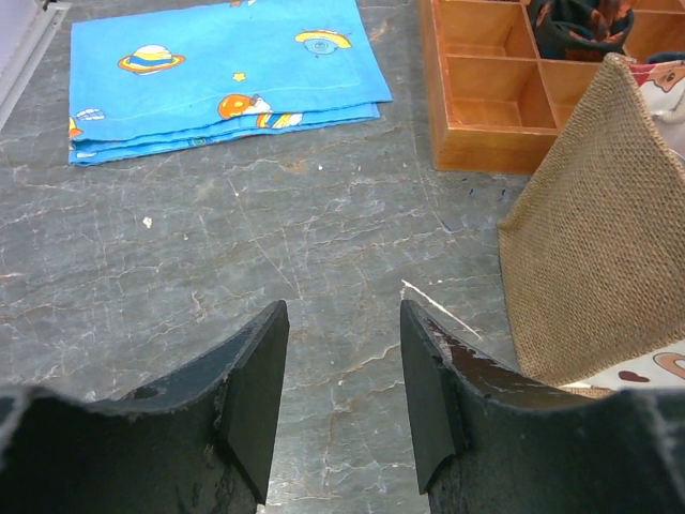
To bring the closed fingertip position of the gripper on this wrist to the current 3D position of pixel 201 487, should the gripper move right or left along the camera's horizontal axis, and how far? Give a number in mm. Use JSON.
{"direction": "left", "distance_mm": 21}

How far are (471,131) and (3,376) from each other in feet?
1.177

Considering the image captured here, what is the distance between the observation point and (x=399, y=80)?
0.407m

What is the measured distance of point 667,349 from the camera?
183mm

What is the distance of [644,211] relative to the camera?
0.602 ft

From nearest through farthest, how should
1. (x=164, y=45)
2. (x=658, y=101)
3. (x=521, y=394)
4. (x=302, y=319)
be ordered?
(x=521, y=394), (x=658, y=101), (x=302, y=319), (x=164, y=45)

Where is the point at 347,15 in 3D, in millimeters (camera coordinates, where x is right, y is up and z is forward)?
(-2, 254, 437)

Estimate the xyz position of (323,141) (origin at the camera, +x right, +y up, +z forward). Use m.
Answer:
(-0.022, 0.100, 0.365)

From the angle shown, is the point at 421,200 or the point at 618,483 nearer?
the point at 618,483

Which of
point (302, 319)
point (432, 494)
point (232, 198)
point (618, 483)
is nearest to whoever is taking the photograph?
point (618, 483)

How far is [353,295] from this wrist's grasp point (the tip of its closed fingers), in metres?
0.149

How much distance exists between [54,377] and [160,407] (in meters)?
0.263

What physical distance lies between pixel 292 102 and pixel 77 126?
180 mm

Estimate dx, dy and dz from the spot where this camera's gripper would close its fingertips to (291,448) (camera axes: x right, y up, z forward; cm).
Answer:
(-3.2, -9.6, 9.9)

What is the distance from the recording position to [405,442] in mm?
253

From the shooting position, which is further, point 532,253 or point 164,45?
point 164,45

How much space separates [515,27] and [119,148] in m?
0.384

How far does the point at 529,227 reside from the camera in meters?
0.275

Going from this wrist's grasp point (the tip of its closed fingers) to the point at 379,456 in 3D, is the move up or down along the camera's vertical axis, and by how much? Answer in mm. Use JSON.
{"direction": "down", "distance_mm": 101}

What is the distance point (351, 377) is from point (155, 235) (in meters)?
0.181

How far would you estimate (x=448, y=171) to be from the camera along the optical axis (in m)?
0.355

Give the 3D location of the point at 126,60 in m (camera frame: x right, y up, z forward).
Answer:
(-0.210, 0.185, 0.390)

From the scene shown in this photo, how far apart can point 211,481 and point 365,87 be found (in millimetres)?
385

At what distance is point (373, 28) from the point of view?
1.459ft

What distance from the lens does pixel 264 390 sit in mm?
104

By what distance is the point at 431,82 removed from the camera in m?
0.380

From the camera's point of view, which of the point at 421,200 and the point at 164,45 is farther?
the point at 164,45
